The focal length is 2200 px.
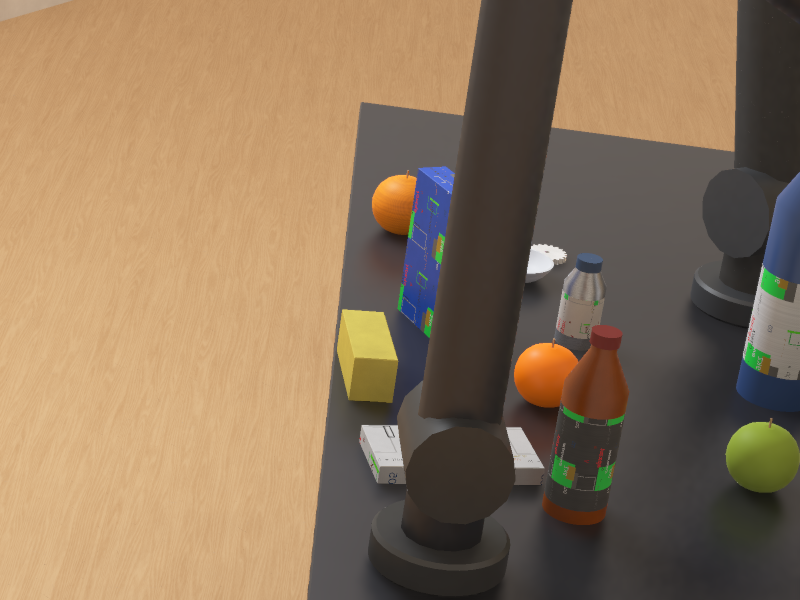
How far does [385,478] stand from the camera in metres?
2.193

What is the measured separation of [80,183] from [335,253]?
59.6 cm

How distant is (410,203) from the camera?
277.5 cm

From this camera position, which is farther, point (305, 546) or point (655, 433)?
point (305, 546)

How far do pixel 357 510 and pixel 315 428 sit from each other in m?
1.674

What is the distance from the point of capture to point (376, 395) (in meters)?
2.359

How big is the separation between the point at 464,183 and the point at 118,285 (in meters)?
2.436

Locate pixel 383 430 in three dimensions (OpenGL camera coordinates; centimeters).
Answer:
(-1.7, -13.4, -225.9)

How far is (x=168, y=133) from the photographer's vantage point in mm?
5078

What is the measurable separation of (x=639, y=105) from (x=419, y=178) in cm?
330.7

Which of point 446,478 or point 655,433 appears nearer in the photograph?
point 446,478

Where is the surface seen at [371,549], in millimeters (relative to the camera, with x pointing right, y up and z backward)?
(-26, -231, -2043)

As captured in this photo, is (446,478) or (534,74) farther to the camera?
(446,478)

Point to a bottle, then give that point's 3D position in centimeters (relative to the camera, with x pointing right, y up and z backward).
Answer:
[581, 303], at (20.9, -0.4, -253.7)

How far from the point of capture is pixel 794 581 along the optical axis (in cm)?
212.7

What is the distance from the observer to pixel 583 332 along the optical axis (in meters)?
2.551

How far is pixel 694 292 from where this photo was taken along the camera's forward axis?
2728mm

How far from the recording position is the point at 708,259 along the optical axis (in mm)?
2884
